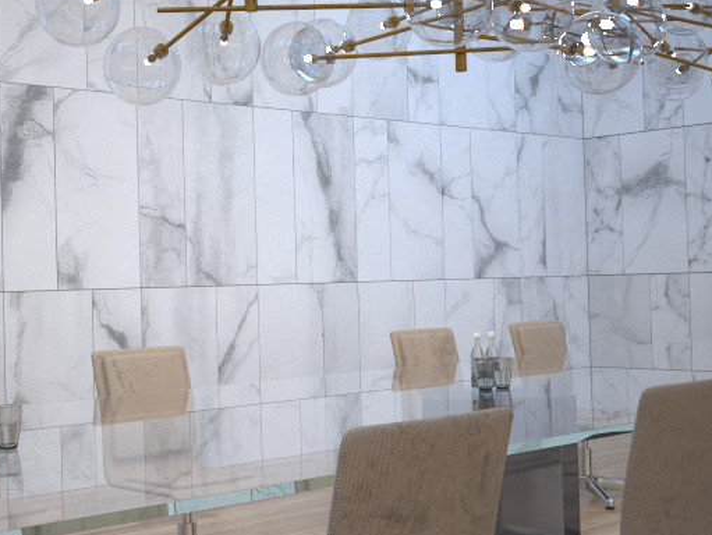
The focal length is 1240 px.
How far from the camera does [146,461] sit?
298 cm

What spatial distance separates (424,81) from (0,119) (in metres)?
3.86

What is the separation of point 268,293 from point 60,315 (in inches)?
67.3

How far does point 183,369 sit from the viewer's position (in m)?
5.41

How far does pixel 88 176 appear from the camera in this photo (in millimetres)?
7626

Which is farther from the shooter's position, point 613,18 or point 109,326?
point 109,326

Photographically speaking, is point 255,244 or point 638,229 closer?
point 255,244

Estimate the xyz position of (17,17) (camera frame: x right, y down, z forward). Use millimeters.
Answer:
(-2035, -1506, 7288)

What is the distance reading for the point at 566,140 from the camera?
11.3m

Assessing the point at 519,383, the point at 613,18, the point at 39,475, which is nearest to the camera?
the point at 39,475

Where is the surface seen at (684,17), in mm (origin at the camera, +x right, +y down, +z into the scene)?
(1456, -1113, 5619)

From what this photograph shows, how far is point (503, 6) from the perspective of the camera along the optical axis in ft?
13.3

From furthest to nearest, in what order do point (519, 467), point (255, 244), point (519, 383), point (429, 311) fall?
point (429, 311) → point (255, 244) → point (519, 383) → point (519, 467)

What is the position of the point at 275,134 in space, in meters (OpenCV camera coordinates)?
(-0.58, -0.95, 8.77)

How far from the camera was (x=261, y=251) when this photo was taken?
28.3ft

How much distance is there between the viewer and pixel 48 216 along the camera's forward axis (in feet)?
24.3

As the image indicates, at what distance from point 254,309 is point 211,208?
790mm

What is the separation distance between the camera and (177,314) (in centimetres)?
810

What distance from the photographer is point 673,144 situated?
10857mm

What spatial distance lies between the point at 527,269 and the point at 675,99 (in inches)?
161

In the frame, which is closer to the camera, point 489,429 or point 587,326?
point 489,429

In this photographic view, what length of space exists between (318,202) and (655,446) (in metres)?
6.17

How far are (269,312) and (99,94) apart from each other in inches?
78.6
